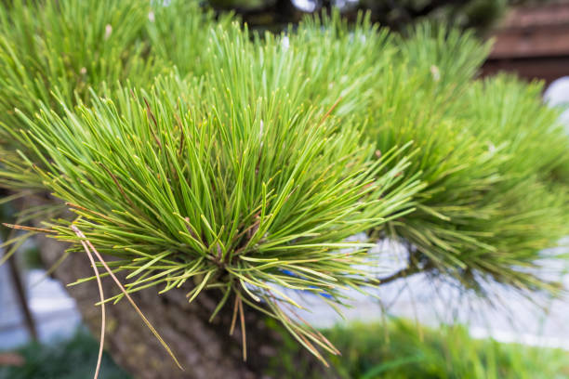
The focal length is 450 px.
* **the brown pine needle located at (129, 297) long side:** 8.0cm
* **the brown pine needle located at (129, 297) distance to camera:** 20.3cm
